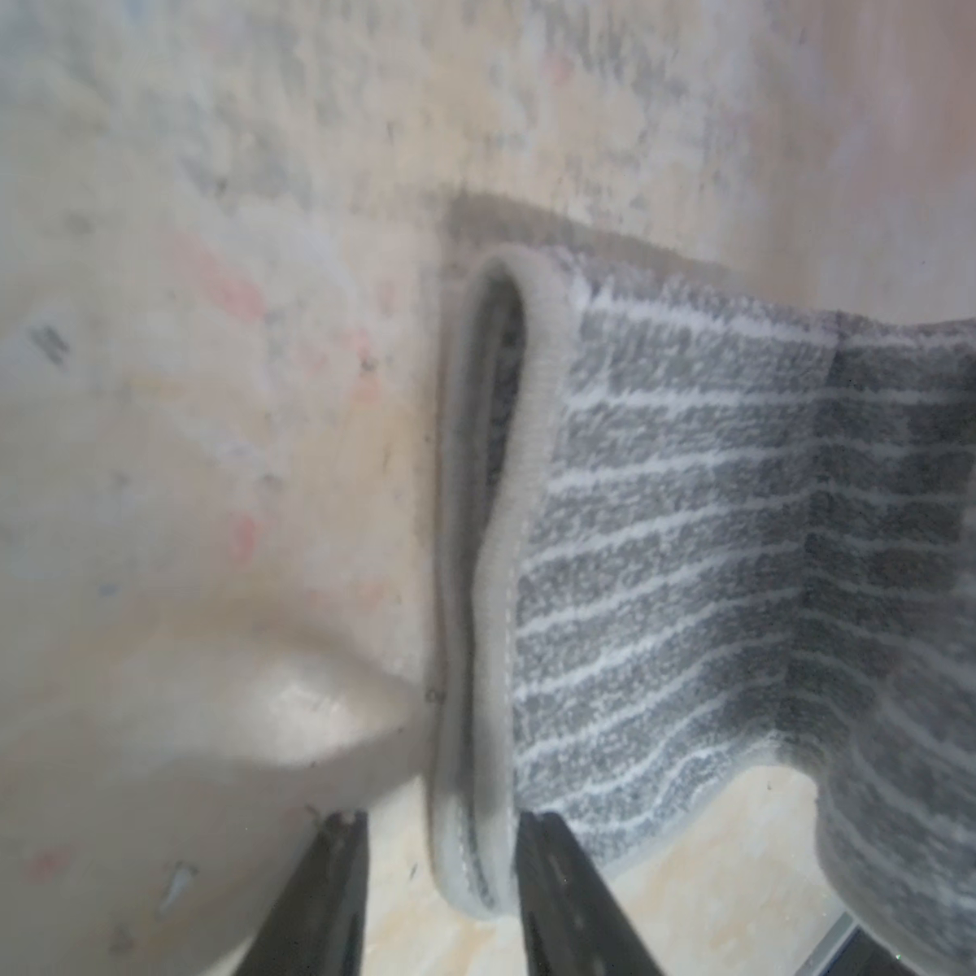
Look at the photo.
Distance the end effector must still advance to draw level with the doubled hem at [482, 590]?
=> 0.008 m or so.
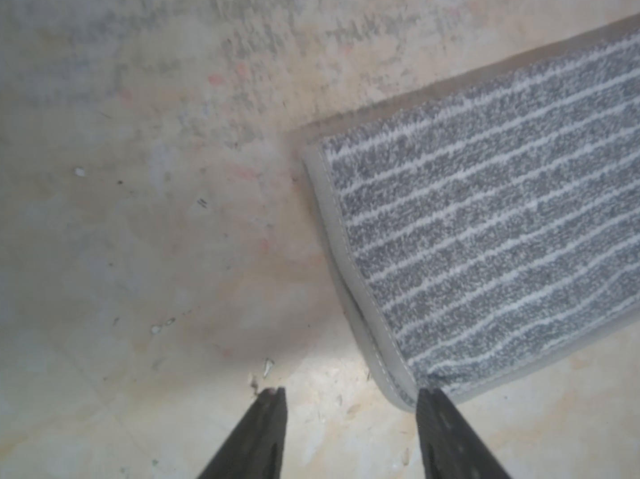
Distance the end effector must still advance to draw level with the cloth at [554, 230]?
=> 0.060 m or so.
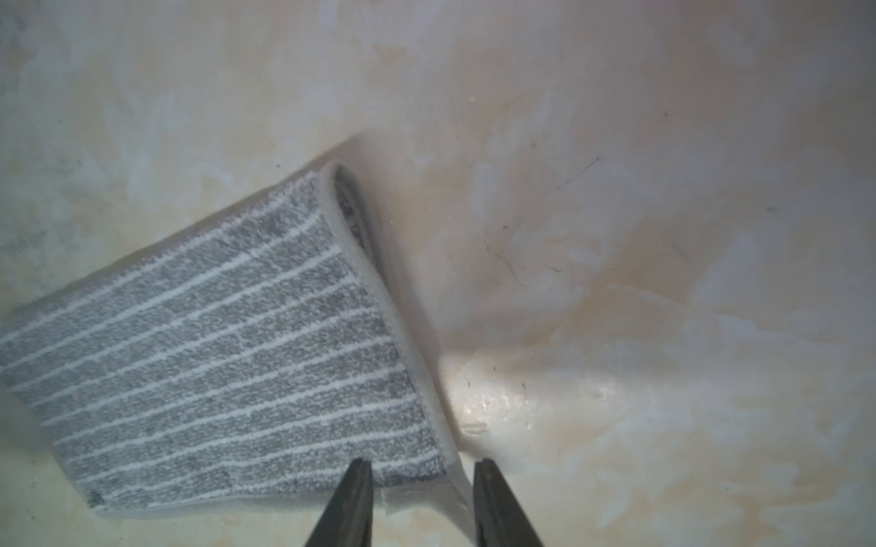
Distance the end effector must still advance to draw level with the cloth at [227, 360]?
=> 0.048 m or so.
